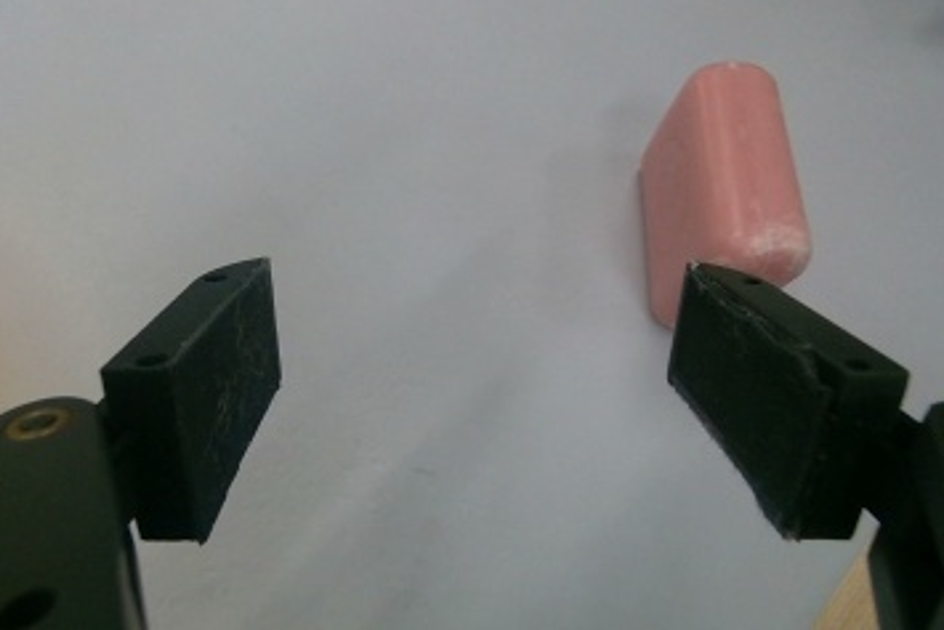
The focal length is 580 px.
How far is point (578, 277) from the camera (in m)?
0.211
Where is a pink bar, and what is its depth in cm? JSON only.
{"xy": [721, 200], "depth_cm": 16.7}
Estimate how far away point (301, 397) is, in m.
0.188
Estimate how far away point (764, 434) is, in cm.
8.3
